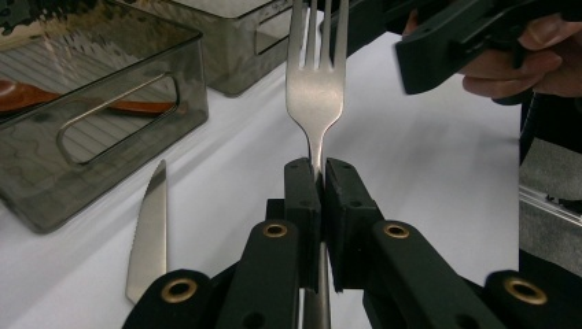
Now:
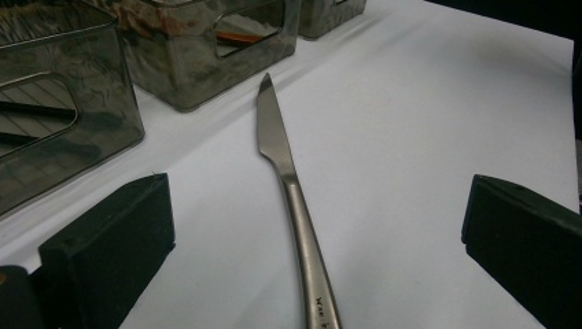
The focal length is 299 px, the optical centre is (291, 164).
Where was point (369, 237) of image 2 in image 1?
out of view
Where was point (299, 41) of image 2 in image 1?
[216, 102]
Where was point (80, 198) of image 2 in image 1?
out of view
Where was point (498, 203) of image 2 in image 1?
on the gripper
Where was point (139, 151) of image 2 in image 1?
out of view
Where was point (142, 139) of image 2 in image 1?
out of view
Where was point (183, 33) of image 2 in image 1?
[3, 161]
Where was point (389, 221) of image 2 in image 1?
out of view
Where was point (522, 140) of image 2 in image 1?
[460, 228]
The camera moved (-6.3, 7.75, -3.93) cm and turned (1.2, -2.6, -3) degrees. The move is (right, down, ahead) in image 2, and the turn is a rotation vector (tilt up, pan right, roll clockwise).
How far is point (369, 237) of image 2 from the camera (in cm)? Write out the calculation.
Match in image 1: out of view, so can't triangulate
Depth by eye ≈ 16.6 cm
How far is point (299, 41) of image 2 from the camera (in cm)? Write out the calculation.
Match in image 1: (216, 102)
Lens distortion: small
Without the rotation = (216, 102) rotated by (-1.2, 2.6, 3) degrees = (234, 106)
Shift in x = 234 - 299 = -65 px
Pixels from centre = 234 - 291 = -57 px
Depth = (focal length · move right - pixels from centre · move ahead) / shift = (299 · (-6.3) - (-57) · (-3.93)) / (-65) = (-1883.7 - 224.01) / (-65) = -2107.71 / (-65) = 32.4 cm
